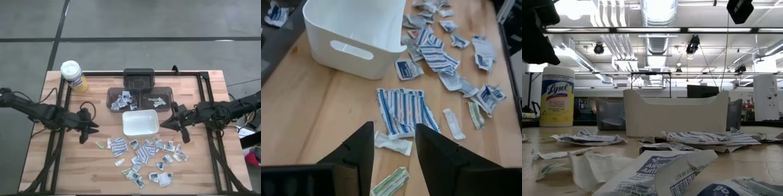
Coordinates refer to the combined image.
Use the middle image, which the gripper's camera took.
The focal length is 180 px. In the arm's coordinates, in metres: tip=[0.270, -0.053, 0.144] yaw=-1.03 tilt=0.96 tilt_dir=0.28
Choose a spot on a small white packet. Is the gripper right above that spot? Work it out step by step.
Small white packet: at (393, 143)
Where the gripper would land: (350, 170)
Offset right in the image ≈ 0.057 m
Offset up in the image ≈ 0.039 m
Image right, in the arm's axes = (cos(yaw), sin(yaw)) = (cos(-1.03), sin(-1.03)) = (0.515, -0.857)
Image up, in the arm's axes = (-sin(yaw), cos(yaw)) = (0.857, 0.515)
Move = offset right * image right + offset up * image up = 0.057 * (0.515, -0.857) + 0.039 * (0.857, 0.515) = (0.063, -0.029) m
Target = tip + move = (0.270, -0.053) + (0.063, -0.029) = (0.333, -0.082) m
Length of the move = sqrt(0.063^2 + (-0.029)^2) = 0.069 m
Lined up (within 0.02 m)? 0.069 >= 0.02, so no
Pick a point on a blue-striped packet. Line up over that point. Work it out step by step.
Blue-striped packet: at (404, 111)
Where the gripper would land: (350, 170)
Offset right in the image ≈ 0.076 m
Offset up in the image ≈ 0.091 m
Image right, in the arm's axes = (cos(yaw), sin(yaw)) = (cos(-1.03), sin(-1.03)) = (0.515, -0.857)
Image up, in the arm's axes = (-sin(yaw), cos(yaw)) = (0.857, 0.515)
Move = offset right * image right + offset up * image up = 0.076 * (0.515, -0.857) + 0.091 * (0.857, 0.515) = (0.117, -0.018) m
Target = tip + move = (0.270, -0.053) + (0.117, -0.018) = (0.387, -0.071) m
Length of the move = sqrt(0.117^2 + (-0.018)^2) = 0.118 m
Lined up already (within 0.02 m)? 0.118 >= 0.02, so no
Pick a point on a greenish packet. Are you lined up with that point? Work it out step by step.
Greenish packet: at (390, 182)
Where the gripper would land: (350, 170)
Offset right in the image ≈ 0.055 m
Offset up in the image ≈ -0.012 m
Image right, in the arm's axes = (cos(yaw), sin(yaw)) = (cos(-1.03), sin(-1.03)) = (0.515, -0.857)
Image up, in the arm's axes = (-sin(yaw), cos(yaw)) = (0.857, 0.515)
Move = offset right * image right + offset up * image up = 0.055 * (0.515, -0.857) + (-0.012) * (0.857, 0.515) = (0.018, -0.053) m
Target = tip + move = (0.270, -0.053) + (0.018, -0.053) = (0.288, -0.106) m
Length of the move = sqrt(0.018^2 + (-0.053)^2) = 0.056 m
Lined up (within 0.02 m)? 0.056 >= 0.02, so no
